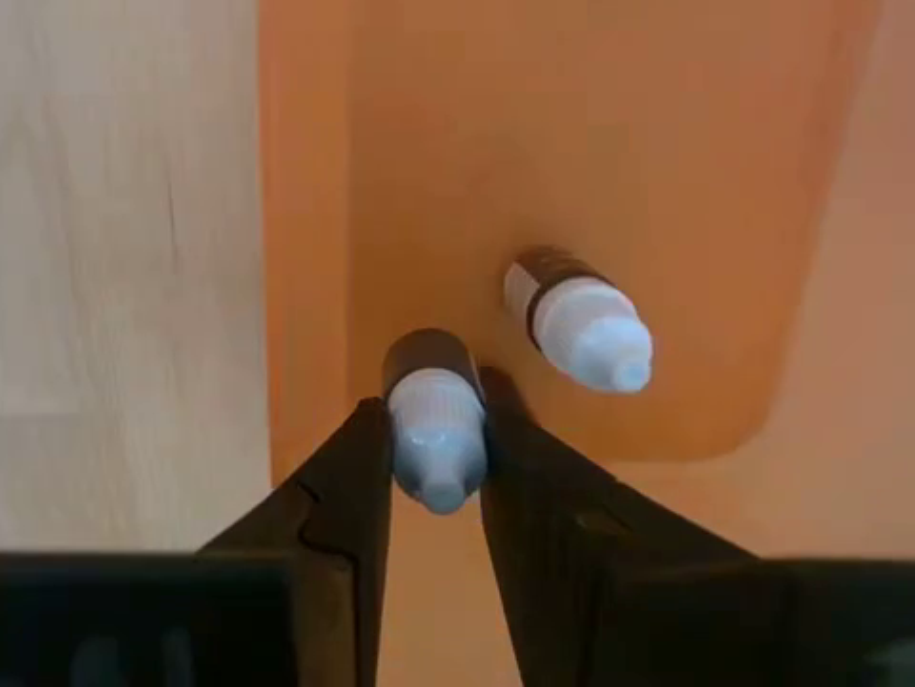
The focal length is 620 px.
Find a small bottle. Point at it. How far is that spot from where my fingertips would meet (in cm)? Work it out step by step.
Where the fingertips would meet: pixel (434, 451), depth: about 10.9 cm
Small bottle: pixel (578, 317), depth: about 10.4 cm
Forward = object depth - fingertip depth = 10.4 - 10.9 = -0.5 cm
Right of the fingertips: about 2.4 cm
Down from the fingertips: about -2.3 cm
Straight-line distance = sqrt(forward^2 + right^2 + down^2) = sqrt((-0.5)^2 + 2.4^2 + (-2.3)^2) = 3.4 cm
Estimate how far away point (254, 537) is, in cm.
6.2
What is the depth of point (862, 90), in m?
0.129
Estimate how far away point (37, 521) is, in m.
0.156
